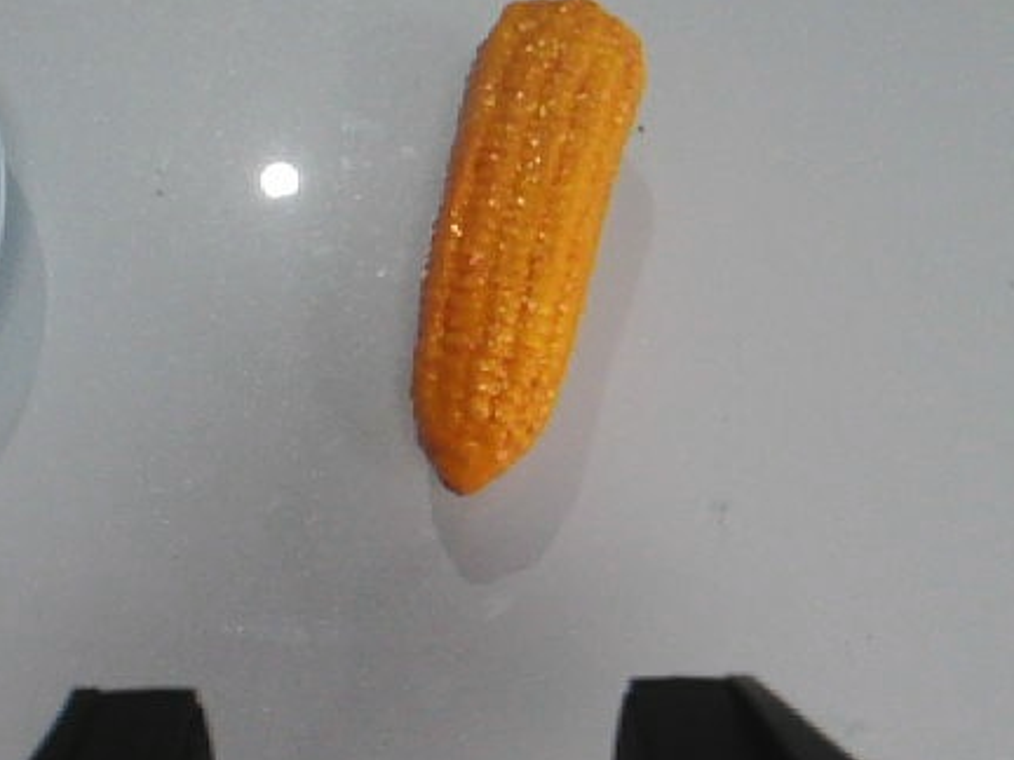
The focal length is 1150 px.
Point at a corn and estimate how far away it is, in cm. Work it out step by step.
Pixel: (559, 71)
Opposite edges: (436, 221), (592, 264)
Size in pixels = sqrt((592 - 436)^2 + (264 - 221)^2) = 162 px
Actual size: about 4.1 cm
Depth = focal length * actual size / size in pixels = 1150 * 4.1 / 162 = 29.1 cm
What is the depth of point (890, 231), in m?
0.326
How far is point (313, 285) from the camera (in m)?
0.326
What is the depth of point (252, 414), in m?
0.314
